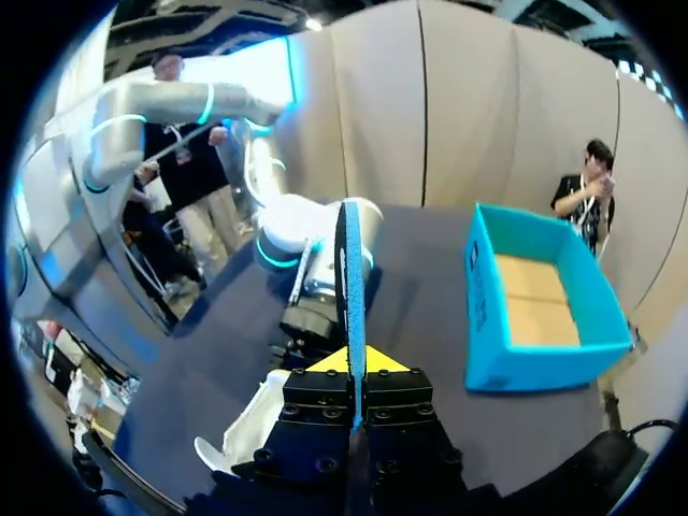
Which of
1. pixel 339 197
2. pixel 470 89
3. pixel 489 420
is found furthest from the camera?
pixel 339 197

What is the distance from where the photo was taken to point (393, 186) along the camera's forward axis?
1.65 m

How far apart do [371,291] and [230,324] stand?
12.55 inches

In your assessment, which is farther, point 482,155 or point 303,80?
point 303,80

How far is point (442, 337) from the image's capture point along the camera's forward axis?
0.38 metres

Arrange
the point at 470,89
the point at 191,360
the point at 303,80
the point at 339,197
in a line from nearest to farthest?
the point at 191,360
the point at 470,89
the point at 303,80
the point at 339,197

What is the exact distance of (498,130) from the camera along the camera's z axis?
107.4cm

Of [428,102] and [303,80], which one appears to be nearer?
[428,102]

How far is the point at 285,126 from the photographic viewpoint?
5.494 ft

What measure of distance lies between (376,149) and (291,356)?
1628mm

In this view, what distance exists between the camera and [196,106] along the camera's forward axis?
287mm

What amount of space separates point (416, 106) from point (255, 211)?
4.249 feet

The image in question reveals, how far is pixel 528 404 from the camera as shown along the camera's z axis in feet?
0.80

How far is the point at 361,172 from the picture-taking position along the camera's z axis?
178.8 centimetres

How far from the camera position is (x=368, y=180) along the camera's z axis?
1.79 metres

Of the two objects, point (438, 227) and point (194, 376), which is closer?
point (194, 376)

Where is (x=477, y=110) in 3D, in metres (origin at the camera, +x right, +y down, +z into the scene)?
(0.745, -0.969, 1.033)

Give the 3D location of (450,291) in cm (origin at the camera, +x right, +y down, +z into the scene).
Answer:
(19.8, 5.9, 45.9)

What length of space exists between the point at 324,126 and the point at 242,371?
6.182ft

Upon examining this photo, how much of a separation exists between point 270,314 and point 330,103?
1.74 metres

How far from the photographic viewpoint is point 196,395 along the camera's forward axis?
11.49 inches

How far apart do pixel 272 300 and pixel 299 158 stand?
179.5 centimetres

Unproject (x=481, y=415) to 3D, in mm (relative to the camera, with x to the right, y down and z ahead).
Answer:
(190, 236, 257)
